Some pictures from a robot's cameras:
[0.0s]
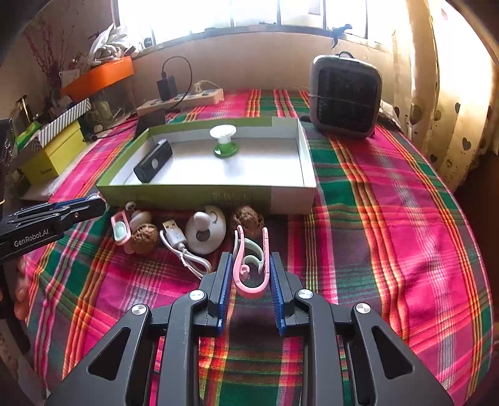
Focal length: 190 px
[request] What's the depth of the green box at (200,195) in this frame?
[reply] The camera is 17.0 cm from the green box at (200,195).
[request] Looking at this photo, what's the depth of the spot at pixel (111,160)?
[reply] That's 28.8 cm.
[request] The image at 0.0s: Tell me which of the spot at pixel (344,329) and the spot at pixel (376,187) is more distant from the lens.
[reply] The more distant is the spot at pixel (376,187).
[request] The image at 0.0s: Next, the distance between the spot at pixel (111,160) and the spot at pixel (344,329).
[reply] Roughly 40.4 cm.
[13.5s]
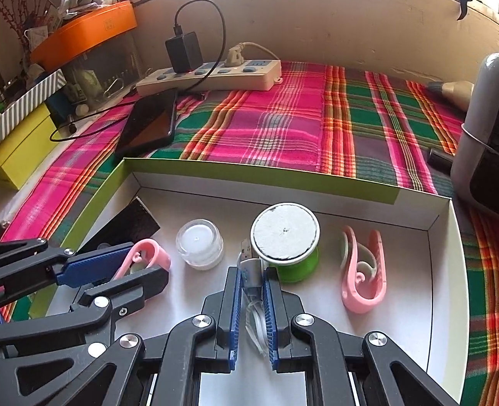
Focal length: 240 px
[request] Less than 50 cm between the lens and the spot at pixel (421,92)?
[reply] Yes.
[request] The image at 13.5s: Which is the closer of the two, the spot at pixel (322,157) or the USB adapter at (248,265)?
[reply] It's the USB adapter at (248,265).
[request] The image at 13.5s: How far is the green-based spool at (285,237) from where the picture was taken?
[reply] 10.9 cm or so.
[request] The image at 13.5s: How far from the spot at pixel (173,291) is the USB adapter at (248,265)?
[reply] I get 5.4 cm.
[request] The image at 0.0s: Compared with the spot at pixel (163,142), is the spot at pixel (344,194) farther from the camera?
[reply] No.
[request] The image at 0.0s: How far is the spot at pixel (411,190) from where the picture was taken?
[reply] Approximately 18.6 cm.
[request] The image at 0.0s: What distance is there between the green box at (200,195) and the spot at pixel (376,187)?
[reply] Looks like 20.1 cm.
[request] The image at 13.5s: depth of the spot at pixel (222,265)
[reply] Estimated at 14.1 cm.
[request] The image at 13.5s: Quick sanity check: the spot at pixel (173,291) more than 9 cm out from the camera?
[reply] Yes.
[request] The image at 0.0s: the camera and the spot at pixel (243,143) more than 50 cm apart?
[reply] No.
